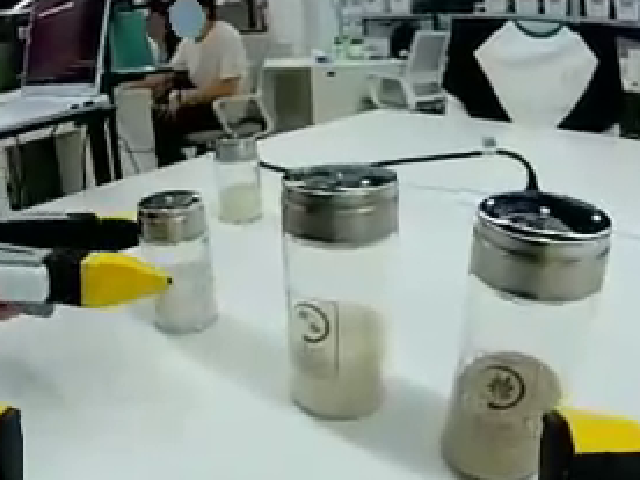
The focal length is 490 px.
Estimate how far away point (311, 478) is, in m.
0.194
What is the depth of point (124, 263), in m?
0.257
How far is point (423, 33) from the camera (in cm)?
302.1
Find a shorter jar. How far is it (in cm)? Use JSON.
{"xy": [235, 156], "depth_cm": 49.0}
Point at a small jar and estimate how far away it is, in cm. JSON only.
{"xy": [541, 244], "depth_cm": 14.2}
